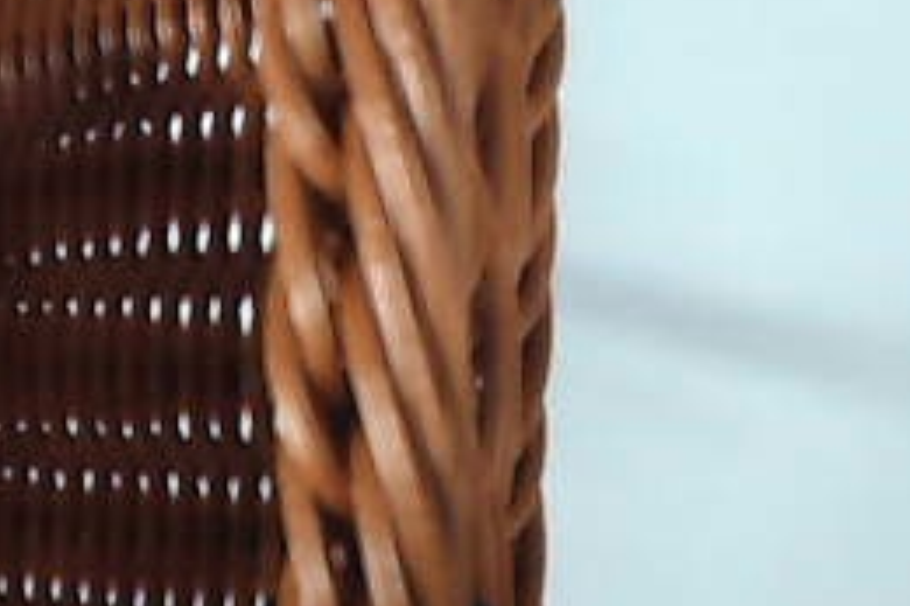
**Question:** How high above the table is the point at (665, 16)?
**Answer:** Approx. 0 mm

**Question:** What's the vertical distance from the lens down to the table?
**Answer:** Approx. 269 mm

